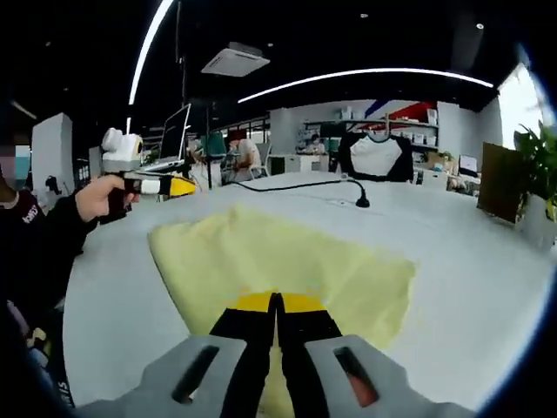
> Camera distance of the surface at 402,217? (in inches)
13.4 inches, roughly.
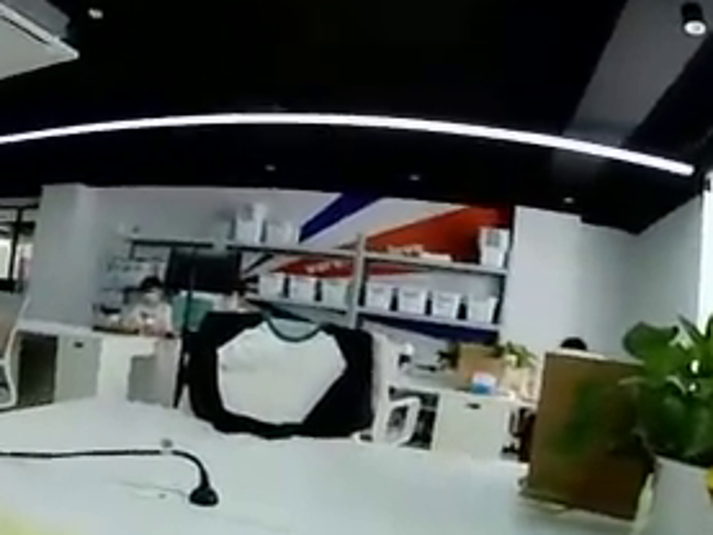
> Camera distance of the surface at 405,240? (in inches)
218.7 inches, roughly.
